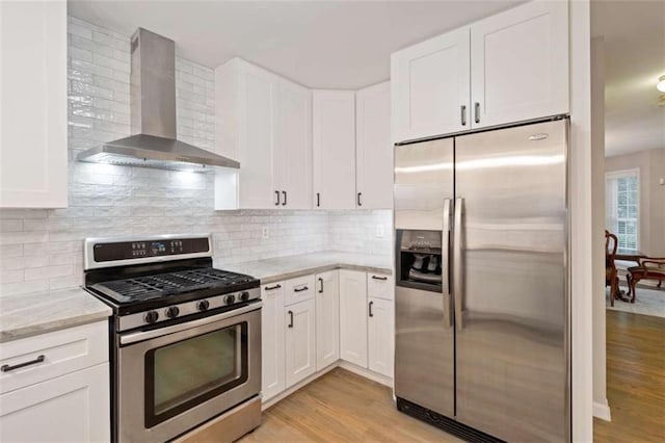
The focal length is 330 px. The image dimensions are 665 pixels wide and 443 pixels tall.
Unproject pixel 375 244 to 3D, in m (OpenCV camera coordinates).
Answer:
(0.44, 0.24, 3.38)

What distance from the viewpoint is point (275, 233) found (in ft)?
10.5

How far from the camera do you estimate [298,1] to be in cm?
187

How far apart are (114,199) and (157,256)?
0.45m

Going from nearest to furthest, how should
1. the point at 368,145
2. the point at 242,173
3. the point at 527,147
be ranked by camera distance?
1. the point at 527,147
2. the point at 242,173
3. the point at 368,145

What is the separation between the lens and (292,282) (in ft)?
8.16

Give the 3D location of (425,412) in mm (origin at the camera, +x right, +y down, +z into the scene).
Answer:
(621, 1274, 2232)

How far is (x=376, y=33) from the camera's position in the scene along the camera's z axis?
220 centimetres

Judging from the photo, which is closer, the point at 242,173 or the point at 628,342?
the point at 242,173

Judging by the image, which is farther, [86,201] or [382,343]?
[382,343]

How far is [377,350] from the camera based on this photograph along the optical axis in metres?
2.68

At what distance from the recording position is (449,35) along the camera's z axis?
212cm

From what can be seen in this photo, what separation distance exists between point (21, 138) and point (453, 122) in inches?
90.5

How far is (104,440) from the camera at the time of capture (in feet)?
5.09

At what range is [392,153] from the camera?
8.59 feet

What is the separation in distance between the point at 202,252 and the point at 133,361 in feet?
3.31

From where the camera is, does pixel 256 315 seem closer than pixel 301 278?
Yes

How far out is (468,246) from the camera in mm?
1988

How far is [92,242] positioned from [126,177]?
47cm

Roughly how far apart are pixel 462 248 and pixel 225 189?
177cm

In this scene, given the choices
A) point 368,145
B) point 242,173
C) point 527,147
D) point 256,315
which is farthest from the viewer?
point 368,145

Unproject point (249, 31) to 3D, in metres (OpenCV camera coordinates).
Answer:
(-0.54, -1.23, 2.17)

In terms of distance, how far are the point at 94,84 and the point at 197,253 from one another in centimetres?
125
